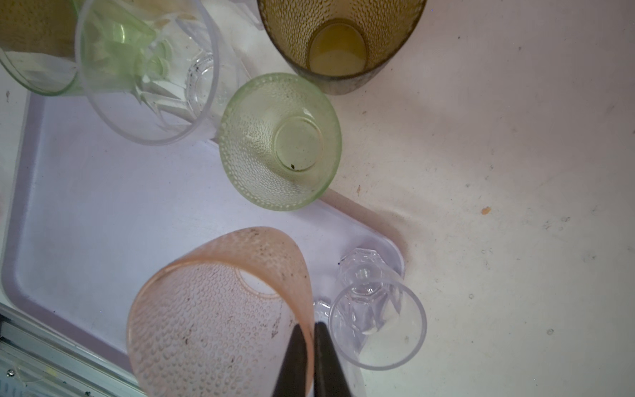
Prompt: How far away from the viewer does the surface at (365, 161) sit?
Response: 21.9 cm

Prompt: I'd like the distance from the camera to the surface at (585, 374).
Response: 24.0 cm

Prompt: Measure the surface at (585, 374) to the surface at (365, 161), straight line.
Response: 28.8 cm

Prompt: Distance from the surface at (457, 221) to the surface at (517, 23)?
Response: 15.1 cm

